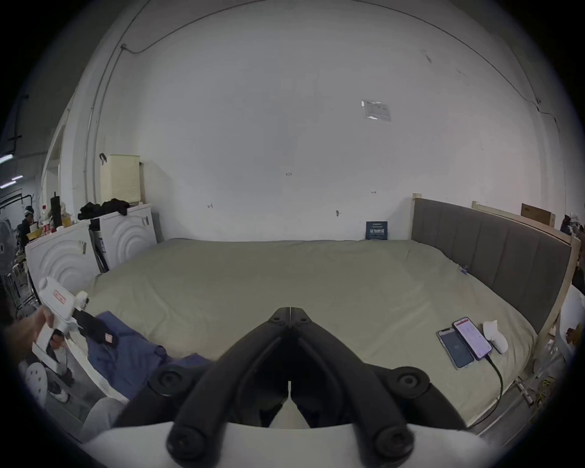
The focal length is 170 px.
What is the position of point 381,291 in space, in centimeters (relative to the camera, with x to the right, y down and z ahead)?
(32.3, 20.7, 55.2)

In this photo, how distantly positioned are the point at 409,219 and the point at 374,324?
3.549 feet

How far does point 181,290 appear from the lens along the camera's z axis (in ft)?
1.899

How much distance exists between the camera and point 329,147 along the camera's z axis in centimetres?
109.2

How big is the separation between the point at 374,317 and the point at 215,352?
1.467 feet

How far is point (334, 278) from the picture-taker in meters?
0.676

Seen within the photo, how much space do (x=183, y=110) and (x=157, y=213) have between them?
984 mm

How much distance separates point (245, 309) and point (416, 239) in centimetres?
115.0

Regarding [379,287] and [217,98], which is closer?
[379,287]

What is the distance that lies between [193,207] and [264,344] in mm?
1487

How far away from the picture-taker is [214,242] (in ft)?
3.988

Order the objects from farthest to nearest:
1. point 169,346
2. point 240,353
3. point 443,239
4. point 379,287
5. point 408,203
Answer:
point 408,203
point 443,239
point 379,287
point 169,346
point 240,353

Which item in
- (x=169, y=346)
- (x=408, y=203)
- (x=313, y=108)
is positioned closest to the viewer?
(x=169, y=346)

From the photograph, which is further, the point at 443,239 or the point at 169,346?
the point at 443,239

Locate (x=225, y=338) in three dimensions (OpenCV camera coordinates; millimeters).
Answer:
(-178, 276, 386)

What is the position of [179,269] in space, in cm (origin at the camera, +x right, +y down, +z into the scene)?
(-57.5, 18.0, 75.0)

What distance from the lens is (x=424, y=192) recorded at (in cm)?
108.9

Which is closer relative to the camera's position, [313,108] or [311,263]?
[311,263]

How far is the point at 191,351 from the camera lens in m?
0.324

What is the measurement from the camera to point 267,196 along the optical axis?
1217mm

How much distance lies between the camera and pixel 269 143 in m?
1.118

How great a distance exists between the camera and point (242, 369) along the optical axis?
0.050 m

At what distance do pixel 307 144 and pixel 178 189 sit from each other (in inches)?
44.27
